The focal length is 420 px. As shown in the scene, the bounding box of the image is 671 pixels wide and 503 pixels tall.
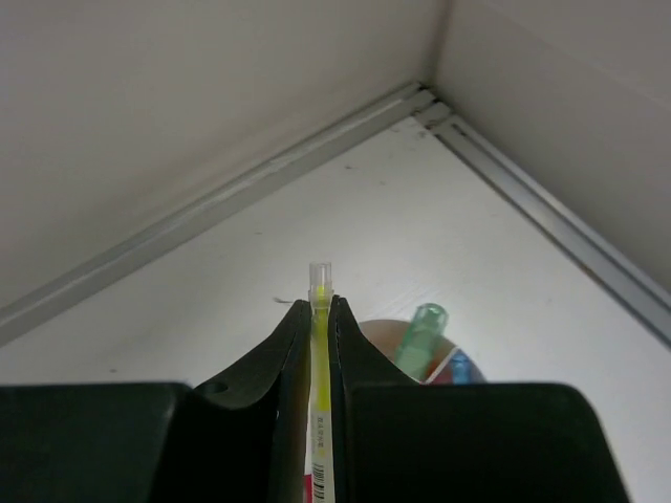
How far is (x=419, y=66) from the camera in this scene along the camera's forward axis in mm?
541

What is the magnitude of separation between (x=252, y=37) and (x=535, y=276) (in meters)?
0.348

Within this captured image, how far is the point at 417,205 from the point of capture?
0.451 m

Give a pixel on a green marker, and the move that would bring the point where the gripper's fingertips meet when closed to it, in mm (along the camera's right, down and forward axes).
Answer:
(421, 337), offset (61, 36, 126)

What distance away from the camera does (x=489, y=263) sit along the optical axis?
1.364 feet

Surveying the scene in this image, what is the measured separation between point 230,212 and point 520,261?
1.024 feet

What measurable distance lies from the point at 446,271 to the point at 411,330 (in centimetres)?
14.7

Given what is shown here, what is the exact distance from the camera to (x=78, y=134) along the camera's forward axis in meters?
0.336

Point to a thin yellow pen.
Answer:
(320,362)

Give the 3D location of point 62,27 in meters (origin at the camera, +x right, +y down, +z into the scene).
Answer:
(-0.184, -0.152, 0.274)

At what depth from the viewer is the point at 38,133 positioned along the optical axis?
0.316 metres

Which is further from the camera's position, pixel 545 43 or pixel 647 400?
pixel 545 43

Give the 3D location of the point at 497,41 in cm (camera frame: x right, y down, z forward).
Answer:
(17.1, -22.8, 43.8)

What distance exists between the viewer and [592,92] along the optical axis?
1.244 feet

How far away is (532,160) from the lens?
1.591ft

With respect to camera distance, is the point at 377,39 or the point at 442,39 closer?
the point at 377,39

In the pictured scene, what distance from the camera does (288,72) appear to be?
16.54 inches

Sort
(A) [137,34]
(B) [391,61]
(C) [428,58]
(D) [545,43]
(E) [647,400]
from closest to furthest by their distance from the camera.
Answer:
1. (A) [137,34]
2. (E) [647,400]
3. (D) [545,43]
4. (B) [391,61]
5. (C) [428,58]

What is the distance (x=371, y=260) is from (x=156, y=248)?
0.228m
